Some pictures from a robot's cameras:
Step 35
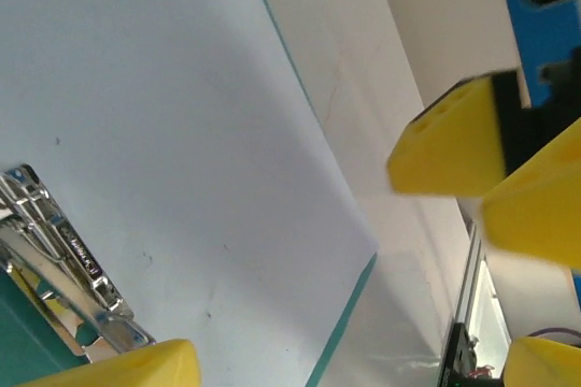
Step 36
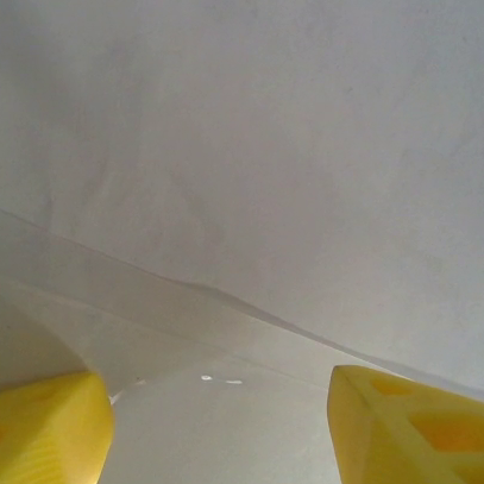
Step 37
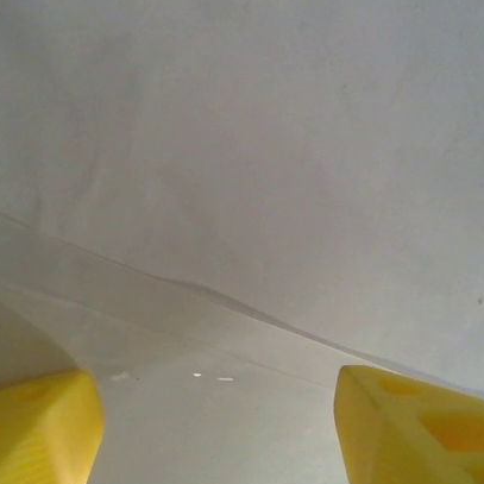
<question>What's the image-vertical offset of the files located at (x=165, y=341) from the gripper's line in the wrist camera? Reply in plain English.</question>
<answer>Jog 0.009 meters up.</answer>
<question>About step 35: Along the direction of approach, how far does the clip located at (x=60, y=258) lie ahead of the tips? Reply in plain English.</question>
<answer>0.057 meters in the pointing direction.</answer>
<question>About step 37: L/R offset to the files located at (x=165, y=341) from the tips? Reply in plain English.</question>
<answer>Just about 0.009 meters to the left.</answer>
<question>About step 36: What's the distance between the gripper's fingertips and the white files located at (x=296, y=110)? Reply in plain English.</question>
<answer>Roughly 0.059 meters.</answer>
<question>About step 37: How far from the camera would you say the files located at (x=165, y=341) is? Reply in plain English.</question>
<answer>Roughly 0.092 meters.</answer>
